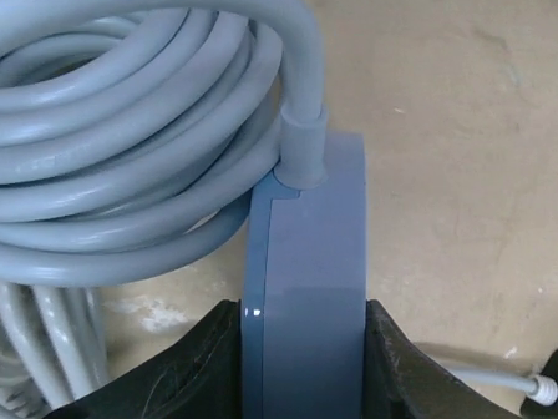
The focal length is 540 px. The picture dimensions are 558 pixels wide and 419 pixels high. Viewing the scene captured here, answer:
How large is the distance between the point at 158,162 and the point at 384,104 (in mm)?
123

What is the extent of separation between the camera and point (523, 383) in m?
0.267

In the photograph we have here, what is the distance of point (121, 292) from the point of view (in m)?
0.219

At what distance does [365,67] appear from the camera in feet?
0.684

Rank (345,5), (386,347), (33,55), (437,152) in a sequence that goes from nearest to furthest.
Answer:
(386,347) < (33,55) < (345,5) < (437,152)

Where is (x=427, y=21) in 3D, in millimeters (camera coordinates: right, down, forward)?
(59, -74, 207)

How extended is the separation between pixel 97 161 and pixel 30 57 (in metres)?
0.050

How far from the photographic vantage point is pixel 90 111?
111mm

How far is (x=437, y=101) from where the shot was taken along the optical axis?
0.714ft

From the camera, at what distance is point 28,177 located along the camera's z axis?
11.1cm

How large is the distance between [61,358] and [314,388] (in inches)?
3.75

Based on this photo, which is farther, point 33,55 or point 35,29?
point 33,55

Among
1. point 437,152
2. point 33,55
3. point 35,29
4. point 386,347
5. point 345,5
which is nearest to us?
point 35,29

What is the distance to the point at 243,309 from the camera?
0.119m

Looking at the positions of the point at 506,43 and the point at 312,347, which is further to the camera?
the point at 506,43

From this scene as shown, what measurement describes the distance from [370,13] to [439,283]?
0.124 m

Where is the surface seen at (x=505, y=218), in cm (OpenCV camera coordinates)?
(10.6, 0.4, 24.0)

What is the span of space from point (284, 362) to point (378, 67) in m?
0.134

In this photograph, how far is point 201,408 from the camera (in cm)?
9.2

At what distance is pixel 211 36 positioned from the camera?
0.117 m

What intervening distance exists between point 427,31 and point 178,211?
0.450 ft

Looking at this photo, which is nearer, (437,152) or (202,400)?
(202,400)

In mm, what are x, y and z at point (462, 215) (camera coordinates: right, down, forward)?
(83, 3, 235)
